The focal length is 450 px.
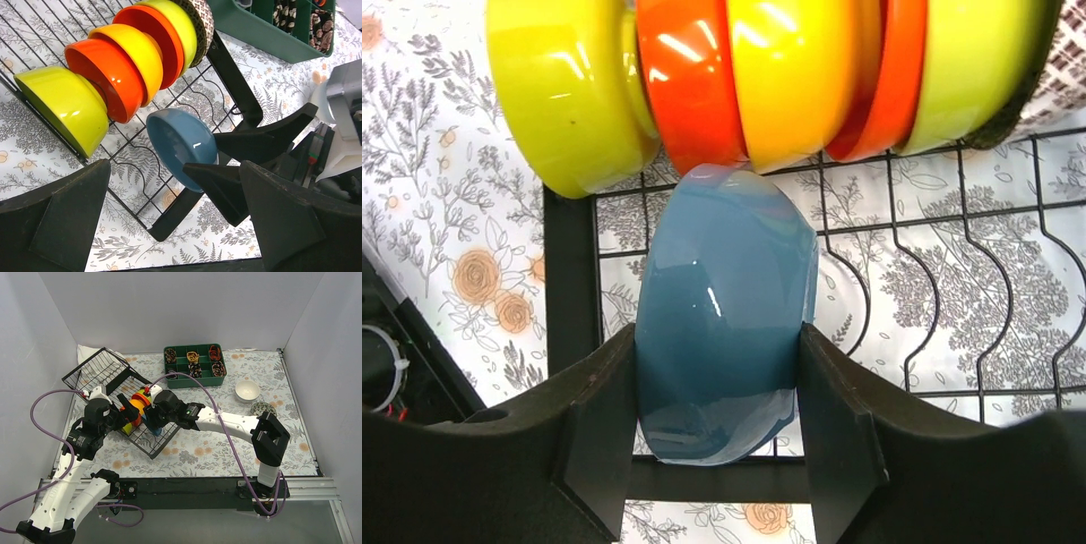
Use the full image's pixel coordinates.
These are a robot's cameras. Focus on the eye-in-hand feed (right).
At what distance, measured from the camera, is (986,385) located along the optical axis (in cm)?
24.5

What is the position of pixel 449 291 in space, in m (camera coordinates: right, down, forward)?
(-0.203, 0.011, 0.326)

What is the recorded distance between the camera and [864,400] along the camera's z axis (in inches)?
3.29

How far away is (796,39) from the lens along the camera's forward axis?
16.5 cm

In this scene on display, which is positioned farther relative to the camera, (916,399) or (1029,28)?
(1029,28)

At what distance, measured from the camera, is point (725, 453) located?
14.2 centimetres

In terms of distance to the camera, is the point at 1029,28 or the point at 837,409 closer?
the point at 837,409

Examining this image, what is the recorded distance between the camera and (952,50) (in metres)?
0.15

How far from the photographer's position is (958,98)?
16.6 cm

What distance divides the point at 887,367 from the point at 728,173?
0.17 m

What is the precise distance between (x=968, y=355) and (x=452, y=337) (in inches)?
13.65

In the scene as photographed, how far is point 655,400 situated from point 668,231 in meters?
0.05

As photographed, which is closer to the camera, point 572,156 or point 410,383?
point 572,156

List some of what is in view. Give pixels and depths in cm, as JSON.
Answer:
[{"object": "blue bowl", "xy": [724, 306], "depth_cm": 12.5}]

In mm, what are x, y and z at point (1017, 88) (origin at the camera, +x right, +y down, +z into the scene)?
(115, -74, 172)

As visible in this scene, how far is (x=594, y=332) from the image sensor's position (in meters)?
0.28

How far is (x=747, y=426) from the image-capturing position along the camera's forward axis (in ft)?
0.45

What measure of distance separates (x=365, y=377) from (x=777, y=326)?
31.3 centimetres
